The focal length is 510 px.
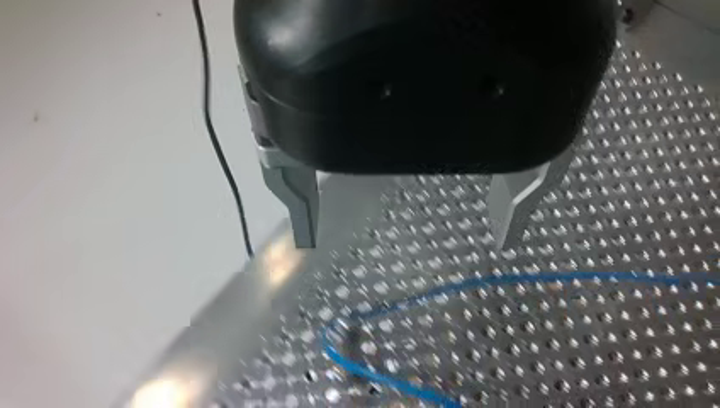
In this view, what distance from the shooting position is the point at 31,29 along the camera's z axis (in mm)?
467

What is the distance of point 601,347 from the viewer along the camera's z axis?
14.35 inches

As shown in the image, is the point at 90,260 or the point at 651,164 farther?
the point at 651,164

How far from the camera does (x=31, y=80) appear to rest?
1.463ft

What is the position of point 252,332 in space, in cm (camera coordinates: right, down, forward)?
(-8.1, 8.0, 36.7)

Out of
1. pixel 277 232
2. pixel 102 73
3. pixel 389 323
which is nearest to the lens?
pixel 389 323

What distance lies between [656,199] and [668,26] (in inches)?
7.17

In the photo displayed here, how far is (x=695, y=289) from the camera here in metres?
0.381

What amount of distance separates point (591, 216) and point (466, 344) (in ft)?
0.471

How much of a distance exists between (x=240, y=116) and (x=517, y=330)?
279 millimetres

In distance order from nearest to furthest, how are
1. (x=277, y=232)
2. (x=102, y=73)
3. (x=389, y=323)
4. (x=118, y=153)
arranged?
(x=389, y=323)
(x=277, y=232)
(x=118, y=153)
(x=102, y=73)

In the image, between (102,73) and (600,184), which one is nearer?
(600,184)

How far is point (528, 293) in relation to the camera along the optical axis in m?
0.379

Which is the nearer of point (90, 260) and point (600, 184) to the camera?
point (90, 260)

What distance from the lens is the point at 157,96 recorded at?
44.2cm

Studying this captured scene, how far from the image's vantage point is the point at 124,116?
434mm

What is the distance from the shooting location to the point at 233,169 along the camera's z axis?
1.369 feet

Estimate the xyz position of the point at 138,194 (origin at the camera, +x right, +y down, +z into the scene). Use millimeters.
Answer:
(-179, -20, 407)

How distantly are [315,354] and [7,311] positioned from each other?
0.734ft

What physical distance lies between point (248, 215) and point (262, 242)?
2.6cm

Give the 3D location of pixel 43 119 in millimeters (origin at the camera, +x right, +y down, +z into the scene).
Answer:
(-269, -84, 431)

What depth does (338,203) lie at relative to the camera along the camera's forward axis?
1.331 feet

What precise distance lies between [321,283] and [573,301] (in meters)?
0.184
